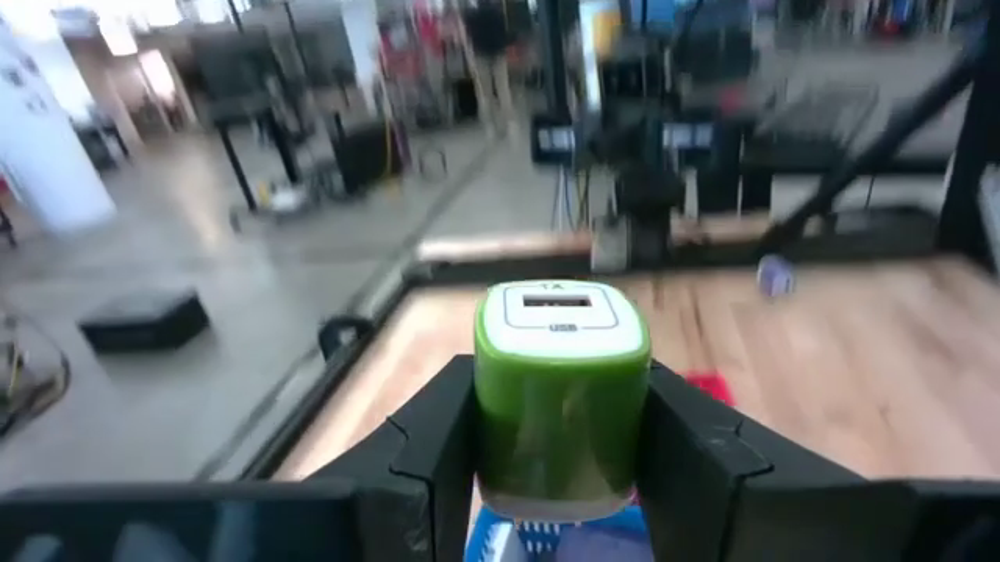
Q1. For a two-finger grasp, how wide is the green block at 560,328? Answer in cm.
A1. 2.8 centimeters.

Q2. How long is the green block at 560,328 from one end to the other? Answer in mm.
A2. 44 millimeters.

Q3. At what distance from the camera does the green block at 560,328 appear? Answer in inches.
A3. 3.4 inches.

